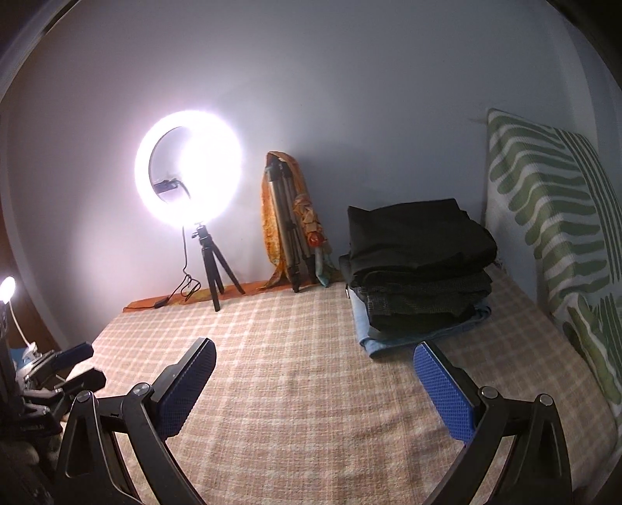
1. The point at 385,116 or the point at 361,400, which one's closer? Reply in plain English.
The point at 361,400 is closer to the camera.
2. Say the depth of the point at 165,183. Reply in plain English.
Roughly 19.0 inches from the viewpoint.
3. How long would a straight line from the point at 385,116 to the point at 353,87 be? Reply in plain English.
roughly 3.9 inches
